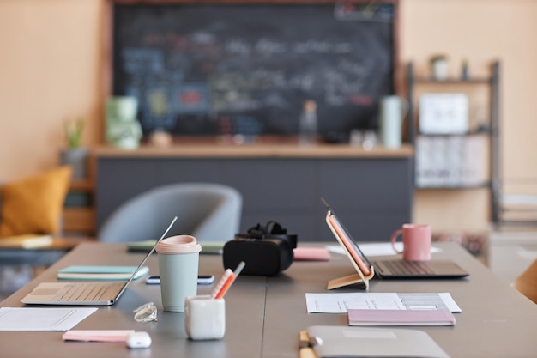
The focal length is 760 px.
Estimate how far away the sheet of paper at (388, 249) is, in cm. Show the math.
Edges: (330, 251), (440, 248)
Real span ≈ 34.4 cm
Span in pixels = √((440 - 330)² + (251 - 248)²) = 110 px
Distance from the camera = focal length · real span / span in pixels = 760 · 34.4 / 110 = 237.7 cm
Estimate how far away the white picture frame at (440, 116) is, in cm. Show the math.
Edges: (418, 113), (468, 113)
Real span ≈ 32.8 cm
Span in pixels = 468 - 418 = 50 px
Distance from the camera = focal length · real span / span in pixels = 760 · 32.8 / 50 = 498.6 cm
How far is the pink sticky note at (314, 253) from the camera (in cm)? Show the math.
Edges: (293, 253), (330, 254)
Real span ≈ 10.7 cm
Span in pixels = √((330 - 293)² + (254 - 253)²) = 37 px
Distance from the camera = focal length · real span / span in pixels = 760 · 10.7 / 37 = 219.8 cm
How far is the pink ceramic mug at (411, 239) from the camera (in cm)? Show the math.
Edges: (390, 241), (431, 241)
Real span ≈ 11.2 cm
Span in pixels = 431 - 390 = 41 px
Distance from the camera = focal length · real span / span in pixels = 760 · 11.2 / 41 = 207.6 cm
